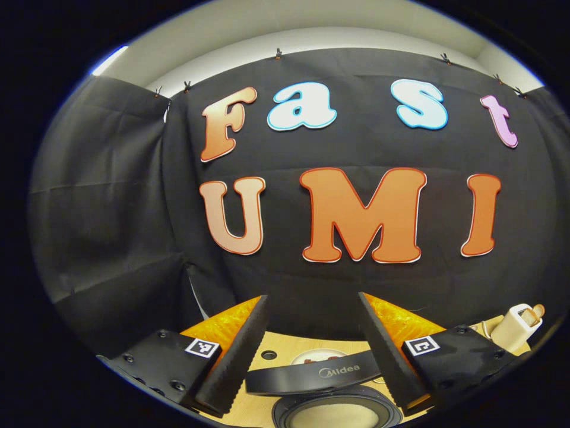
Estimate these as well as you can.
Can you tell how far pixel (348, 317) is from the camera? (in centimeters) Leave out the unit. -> 55
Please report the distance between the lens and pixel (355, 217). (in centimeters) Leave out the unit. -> 51
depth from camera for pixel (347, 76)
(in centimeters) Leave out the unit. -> 47
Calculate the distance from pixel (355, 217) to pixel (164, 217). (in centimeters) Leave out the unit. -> 82
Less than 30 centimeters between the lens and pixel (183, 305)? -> Nope
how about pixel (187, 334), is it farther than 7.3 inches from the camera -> Nope
